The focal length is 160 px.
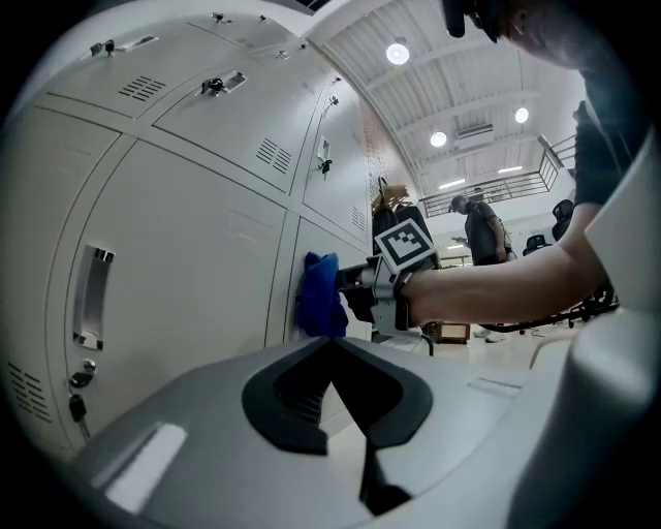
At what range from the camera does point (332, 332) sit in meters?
0.25

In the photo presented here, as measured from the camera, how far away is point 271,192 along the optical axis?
245 mm

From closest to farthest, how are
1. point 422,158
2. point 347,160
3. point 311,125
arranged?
point 311,125, point 347,160, point 422,158

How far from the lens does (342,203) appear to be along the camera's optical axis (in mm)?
406

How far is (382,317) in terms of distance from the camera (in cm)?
21.0

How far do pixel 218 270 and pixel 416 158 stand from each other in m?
5.17

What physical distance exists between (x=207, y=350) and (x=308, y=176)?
0.36 meters

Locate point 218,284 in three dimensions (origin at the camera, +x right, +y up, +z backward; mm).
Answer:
(-141, -27, -170)

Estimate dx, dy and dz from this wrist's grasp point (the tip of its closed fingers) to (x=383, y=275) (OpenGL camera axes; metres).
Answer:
(0.063, 0.037, -0.094)

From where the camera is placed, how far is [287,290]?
0.806 feet

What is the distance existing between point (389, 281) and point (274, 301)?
0.17 metres

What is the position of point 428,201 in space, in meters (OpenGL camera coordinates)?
(2.868, 1.804, -4.006)

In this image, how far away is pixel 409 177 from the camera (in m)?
3.82

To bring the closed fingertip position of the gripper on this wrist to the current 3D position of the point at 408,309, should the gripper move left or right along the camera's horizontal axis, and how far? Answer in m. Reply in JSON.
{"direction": "right", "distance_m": 0.099}

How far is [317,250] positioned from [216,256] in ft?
0.60

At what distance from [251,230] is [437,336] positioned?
167.6cm

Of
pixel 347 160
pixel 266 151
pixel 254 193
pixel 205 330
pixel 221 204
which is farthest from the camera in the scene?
pixel 347 160

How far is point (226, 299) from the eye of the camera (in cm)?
17.5

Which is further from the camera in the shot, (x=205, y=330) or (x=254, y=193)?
(x=254, y=193)

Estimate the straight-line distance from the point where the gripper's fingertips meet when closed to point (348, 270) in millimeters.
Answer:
141

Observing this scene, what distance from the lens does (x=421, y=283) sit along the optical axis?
18.2 centimetres

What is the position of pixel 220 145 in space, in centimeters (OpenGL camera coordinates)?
(-17.3, 18.4, -17.8)

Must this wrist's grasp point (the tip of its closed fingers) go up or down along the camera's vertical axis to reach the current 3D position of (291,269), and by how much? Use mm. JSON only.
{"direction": "up", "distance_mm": 43}

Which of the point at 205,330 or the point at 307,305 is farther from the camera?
the point at 307,305

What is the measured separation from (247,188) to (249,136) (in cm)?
11.4

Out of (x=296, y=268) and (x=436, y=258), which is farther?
(x=296, y=268)

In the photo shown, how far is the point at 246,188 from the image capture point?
211 mm
